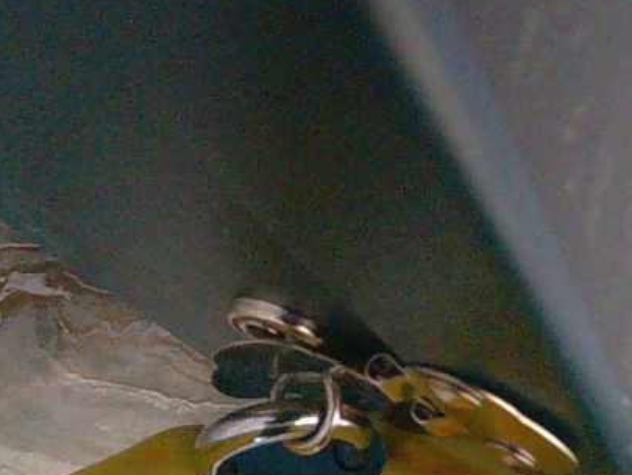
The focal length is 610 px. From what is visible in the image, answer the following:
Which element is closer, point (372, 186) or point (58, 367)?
point (372, 186)

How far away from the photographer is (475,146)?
42 mm

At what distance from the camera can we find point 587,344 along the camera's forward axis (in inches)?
2.16

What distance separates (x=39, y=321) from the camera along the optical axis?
10.1cm

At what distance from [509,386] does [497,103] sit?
0.033 m

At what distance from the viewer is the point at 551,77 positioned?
0.156ft

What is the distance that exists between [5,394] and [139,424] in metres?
0.030

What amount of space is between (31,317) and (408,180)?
0.079 m

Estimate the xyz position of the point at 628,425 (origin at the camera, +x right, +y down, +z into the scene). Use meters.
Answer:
(0.031, 0.019, 0.063)

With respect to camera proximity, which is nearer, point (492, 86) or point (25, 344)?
point (492, 86)

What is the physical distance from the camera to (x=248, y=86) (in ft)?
0.144

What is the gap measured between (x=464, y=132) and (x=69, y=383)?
0.092 meters

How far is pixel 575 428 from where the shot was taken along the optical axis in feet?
0.209

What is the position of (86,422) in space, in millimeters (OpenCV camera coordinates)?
(-43, 35, 112)

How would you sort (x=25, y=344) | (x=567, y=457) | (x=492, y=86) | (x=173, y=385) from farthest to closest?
(x=173, y=385)
(x=25, y=344)
(x=567, y=457)
(x=492, y=86)

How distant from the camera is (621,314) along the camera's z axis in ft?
0.193

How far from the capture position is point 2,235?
94 millimetres

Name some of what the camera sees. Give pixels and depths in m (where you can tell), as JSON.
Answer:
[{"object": "ring", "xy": [278, 421]}, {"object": "padlock", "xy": [286, 471], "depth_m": 0.085}, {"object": "key", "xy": [481, 421], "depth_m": 0.071}]
